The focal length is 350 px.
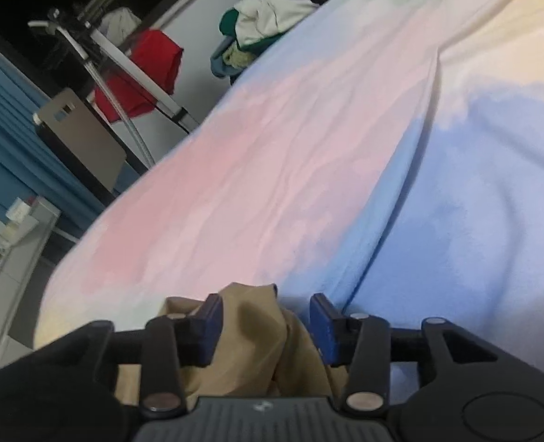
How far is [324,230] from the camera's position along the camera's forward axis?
22.7 centimetres

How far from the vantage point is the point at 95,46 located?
92.0cm

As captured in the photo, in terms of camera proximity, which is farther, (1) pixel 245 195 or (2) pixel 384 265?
(1) pixel 245 195

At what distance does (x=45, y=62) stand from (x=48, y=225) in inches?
38.36

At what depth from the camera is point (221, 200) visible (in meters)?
0.343

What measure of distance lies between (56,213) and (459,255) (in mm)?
1878

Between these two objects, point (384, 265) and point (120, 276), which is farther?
point (120, 276)

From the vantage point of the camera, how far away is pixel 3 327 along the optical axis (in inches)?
39.03

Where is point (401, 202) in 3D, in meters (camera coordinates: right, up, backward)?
(0.076, 0.011, -0.194)

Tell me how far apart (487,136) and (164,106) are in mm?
987

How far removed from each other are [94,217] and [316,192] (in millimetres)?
1764

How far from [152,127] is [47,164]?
2.108 feet

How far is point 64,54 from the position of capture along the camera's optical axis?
168.3cm

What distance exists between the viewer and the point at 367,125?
0.263 meters

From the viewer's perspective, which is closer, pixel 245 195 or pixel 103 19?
pixel 245 195

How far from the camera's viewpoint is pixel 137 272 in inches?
14.80

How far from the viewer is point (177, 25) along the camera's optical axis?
1.347 m

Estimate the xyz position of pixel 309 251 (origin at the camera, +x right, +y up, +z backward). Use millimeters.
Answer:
(24, -20, -225)

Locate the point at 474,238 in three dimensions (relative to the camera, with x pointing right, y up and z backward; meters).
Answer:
(0.100, -0.009, -0.150)

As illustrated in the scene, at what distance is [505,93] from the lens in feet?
0.603

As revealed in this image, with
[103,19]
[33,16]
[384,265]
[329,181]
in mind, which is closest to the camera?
[384,265]

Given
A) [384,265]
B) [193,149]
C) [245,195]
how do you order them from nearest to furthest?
[384,265] → [245,195] → [193,149]

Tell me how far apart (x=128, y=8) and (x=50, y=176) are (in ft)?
3.494
